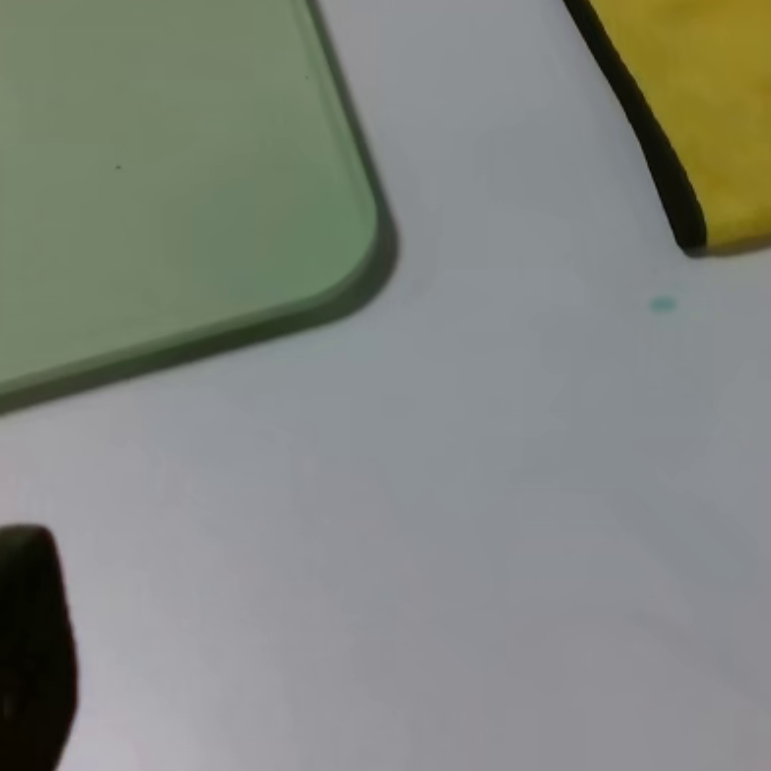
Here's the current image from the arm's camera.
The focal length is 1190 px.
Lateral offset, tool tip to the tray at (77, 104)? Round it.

left 16 cm

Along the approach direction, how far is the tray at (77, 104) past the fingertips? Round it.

31 cm

